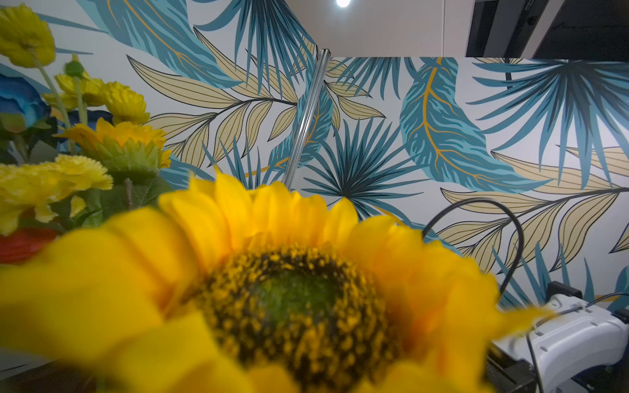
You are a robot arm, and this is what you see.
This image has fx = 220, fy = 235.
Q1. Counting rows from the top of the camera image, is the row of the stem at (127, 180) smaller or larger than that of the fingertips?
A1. Smaller.

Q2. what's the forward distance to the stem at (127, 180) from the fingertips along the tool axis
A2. 144 mm.

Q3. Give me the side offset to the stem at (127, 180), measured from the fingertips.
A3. 189 mm left.

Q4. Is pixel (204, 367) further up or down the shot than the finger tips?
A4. Down.

